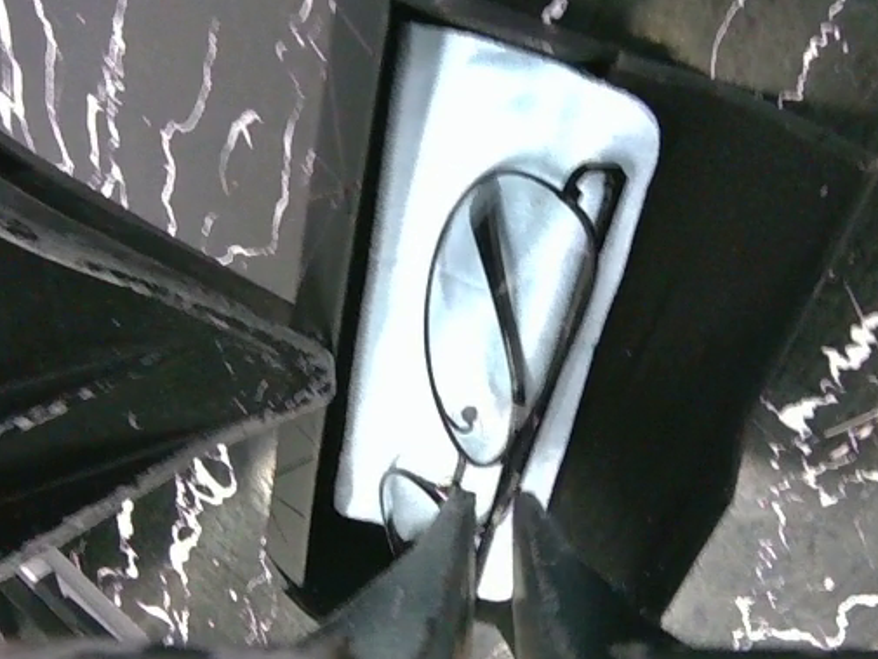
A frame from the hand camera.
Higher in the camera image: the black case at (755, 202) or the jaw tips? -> In the camera image, the black case at (755, 202) appears higher than the jaw tips.
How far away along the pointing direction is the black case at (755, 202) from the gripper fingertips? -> The black case at (755, 202): 0.5 inches.
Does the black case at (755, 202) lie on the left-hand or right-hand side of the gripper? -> Hmm, right.
